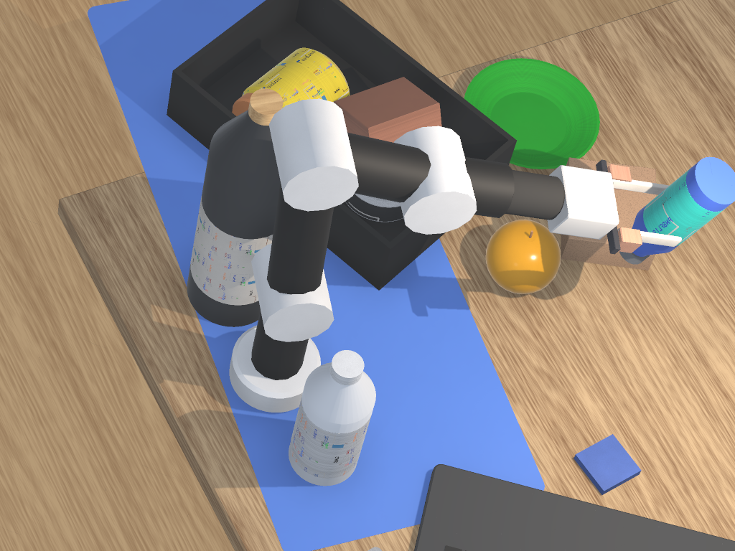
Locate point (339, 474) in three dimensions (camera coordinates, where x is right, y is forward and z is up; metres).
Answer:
(-0.026, 2.414, -0.190)

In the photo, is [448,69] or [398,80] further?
[448,69]

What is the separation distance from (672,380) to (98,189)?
615mm

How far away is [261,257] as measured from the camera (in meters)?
2.352

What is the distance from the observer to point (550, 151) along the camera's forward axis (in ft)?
8.823

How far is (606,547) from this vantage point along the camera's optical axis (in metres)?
2.421

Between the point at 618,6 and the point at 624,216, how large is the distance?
120.5cm

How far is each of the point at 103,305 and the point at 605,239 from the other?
95.3cm

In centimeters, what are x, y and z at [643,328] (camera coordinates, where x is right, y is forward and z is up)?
(28.2, 258.5, -5.5)

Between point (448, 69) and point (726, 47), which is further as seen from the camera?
point (448, 69)

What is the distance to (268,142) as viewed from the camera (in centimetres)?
229.8

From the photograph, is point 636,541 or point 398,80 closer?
point 636,541

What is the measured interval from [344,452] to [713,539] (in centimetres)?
37.3

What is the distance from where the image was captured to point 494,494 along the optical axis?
243.5cm

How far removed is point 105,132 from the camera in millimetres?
3492

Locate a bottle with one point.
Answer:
(685,206)

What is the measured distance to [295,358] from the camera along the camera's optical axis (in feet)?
7.935

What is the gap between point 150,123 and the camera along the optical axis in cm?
263.5
